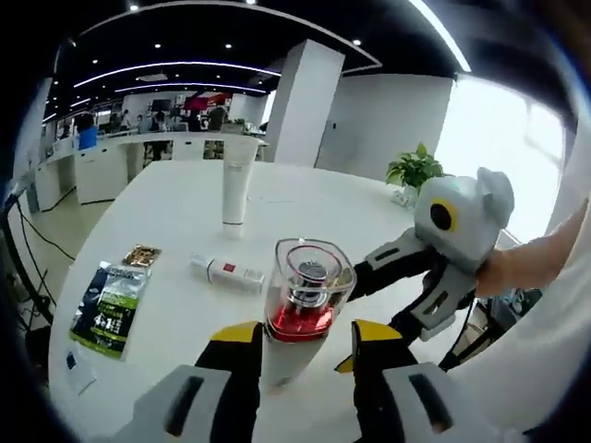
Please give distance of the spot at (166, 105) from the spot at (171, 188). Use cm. 507cm
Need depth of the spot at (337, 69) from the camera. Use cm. 216cm
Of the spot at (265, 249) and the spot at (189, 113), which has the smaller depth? The spot at (265, 249)
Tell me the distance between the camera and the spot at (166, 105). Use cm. 316cm
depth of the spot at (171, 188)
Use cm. 51cm
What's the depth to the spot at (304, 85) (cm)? 216cm
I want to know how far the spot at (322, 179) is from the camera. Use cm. 102cm
